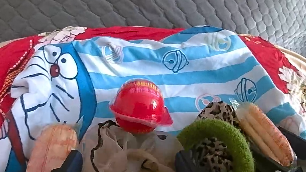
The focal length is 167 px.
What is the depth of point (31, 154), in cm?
11.3
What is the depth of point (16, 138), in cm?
11.3
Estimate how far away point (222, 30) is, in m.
0.196
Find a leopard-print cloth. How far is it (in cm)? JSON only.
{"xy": [216, 110], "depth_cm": 15.0}
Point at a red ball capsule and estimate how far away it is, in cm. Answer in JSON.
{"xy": [139, 110], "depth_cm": 13.0}
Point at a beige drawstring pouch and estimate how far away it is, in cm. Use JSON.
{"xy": [138, 167], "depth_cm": 10.9}
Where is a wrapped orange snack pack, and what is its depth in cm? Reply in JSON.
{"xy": [51, 154], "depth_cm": 11.4}
